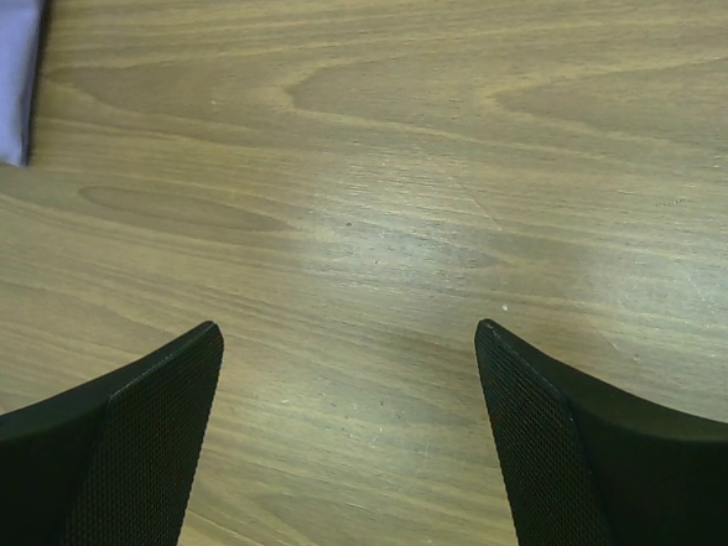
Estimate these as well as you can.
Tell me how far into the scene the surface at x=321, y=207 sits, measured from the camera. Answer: about 0.246 m
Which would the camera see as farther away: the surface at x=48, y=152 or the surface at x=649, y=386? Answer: the surface at x=48, y=152
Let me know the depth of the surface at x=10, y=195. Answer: about 0.331 m
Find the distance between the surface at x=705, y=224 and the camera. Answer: about 0.186 m
